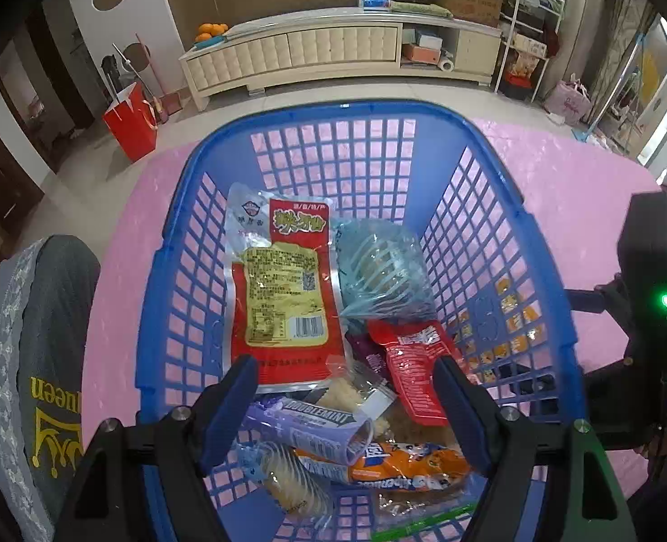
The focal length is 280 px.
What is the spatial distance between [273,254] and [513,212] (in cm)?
14.6

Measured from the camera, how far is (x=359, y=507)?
13.3 centimetres

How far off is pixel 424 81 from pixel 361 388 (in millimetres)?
1619

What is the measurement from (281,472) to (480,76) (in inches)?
71.77

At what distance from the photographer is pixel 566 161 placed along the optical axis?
30.3cm

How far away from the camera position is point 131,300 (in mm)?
242

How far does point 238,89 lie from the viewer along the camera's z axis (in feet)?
4.319

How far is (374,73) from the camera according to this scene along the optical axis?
1181 millimetres

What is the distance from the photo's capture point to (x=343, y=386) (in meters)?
0.148

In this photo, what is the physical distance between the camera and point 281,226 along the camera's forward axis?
19.7 centimetres

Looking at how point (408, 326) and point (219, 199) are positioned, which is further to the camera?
point (408, 326)

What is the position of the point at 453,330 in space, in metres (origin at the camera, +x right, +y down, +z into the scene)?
(0.085, 0.042, 0.181)

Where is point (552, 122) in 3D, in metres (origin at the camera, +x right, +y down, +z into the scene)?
(1.273, -0.901, 1.065)

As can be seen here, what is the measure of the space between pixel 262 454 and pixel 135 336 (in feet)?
0.653

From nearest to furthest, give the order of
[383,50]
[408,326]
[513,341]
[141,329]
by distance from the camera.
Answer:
[141,329] < [513,341] < [408,326] < [383,50]

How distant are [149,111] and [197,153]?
160.5 cm

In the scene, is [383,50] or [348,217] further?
[383,50]

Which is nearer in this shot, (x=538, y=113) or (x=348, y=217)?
(x=348, y=217)

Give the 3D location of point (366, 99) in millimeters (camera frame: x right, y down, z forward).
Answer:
(21, -113, 155)

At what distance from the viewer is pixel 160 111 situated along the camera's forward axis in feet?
4.103

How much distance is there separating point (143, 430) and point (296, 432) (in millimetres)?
82

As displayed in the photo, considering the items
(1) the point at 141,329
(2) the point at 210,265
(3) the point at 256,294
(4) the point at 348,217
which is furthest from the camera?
(4) the point at 348,217

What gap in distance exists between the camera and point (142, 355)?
0.086 meters
